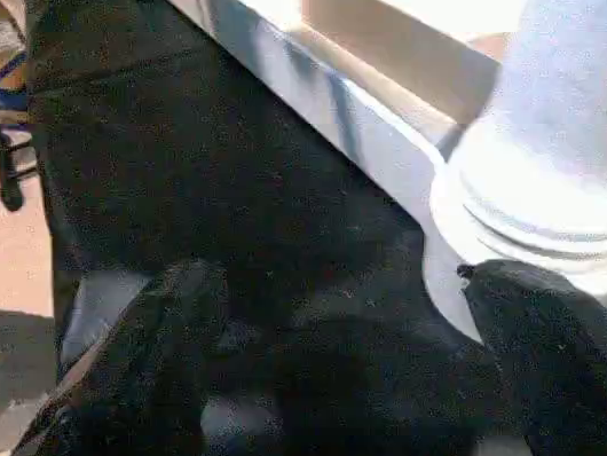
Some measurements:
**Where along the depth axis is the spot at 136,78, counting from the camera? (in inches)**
I'd estimate 10.9in.

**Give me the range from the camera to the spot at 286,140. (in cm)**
Looks like 22.5cm.

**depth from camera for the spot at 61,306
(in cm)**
Looks like 17.0cm.

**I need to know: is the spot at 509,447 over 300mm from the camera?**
No.

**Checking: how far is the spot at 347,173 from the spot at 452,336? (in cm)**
8.9cm or so.

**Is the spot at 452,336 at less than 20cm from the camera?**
Yes.

